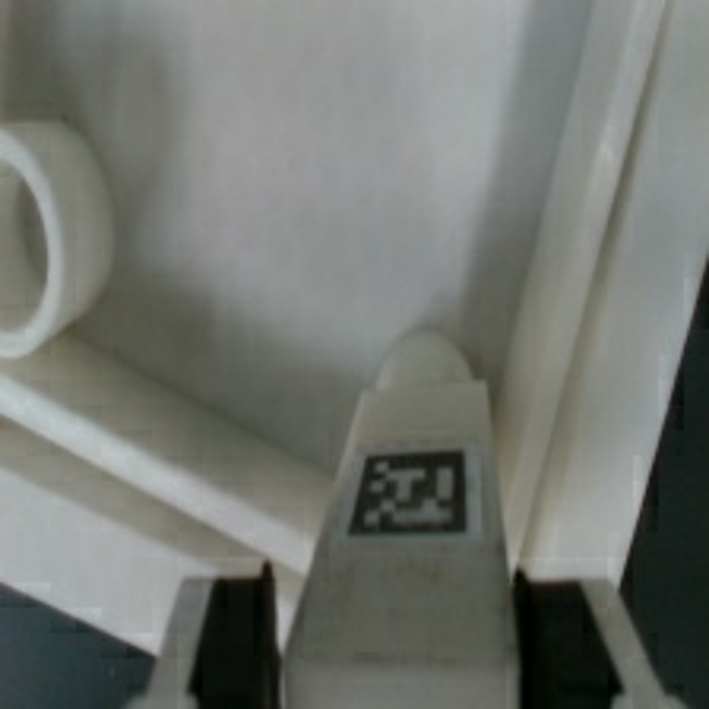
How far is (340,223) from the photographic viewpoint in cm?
14.7

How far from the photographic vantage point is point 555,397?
126mm

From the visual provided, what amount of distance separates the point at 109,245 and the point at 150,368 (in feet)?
0.079

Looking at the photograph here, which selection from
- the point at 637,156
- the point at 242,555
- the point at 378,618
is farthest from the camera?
the point at 242,555

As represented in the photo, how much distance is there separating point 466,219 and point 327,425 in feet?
0.181

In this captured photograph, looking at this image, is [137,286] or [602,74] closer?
[602,74]

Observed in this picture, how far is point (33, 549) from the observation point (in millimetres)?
140

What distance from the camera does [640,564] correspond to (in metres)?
0.162

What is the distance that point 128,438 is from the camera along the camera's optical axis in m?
0.137

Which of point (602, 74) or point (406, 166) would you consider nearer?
point (602, 74)

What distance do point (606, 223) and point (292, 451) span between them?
96 mm

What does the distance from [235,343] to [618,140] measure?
0.355ft

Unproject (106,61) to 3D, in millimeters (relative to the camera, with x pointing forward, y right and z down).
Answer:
(142, -72, -46)

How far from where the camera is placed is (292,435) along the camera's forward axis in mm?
158

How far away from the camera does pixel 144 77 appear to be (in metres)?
0.142

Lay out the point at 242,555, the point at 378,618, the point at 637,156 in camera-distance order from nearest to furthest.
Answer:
the point at 378,618 < the point at 637,156 < the point at 242,555

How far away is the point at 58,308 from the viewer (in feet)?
0.435

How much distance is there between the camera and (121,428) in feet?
0.452

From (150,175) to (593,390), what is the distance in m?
0.126

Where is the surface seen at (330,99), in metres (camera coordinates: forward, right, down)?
(0.141, -0.008, -0.040)

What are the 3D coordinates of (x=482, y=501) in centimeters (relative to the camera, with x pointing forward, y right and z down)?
(10.1, 2.5, 1.7)

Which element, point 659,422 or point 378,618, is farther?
point 659,422

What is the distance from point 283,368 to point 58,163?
6.8 centimetres
